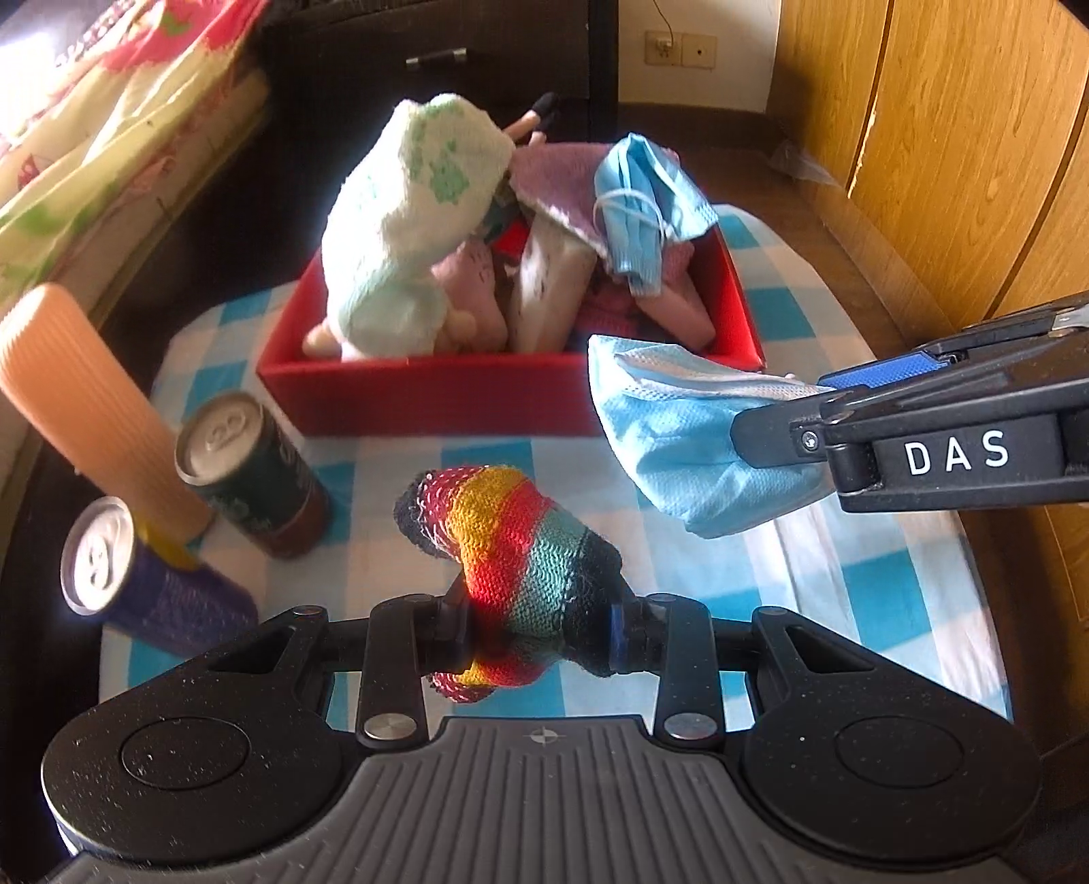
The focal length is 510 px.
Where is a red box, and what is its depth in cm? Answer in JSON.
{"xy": [470, 394], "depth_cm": 27.4}
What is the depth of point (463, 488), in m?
0.13
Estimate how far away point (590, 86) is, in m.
0.63
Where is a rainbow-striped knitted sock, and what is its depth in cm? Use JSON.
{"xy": [542, 578], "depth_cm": 11.3}
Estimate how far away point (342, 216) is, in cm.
21.2
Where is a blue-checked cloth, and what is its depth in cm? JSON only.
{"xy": [894, 584], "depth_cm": 24.2}
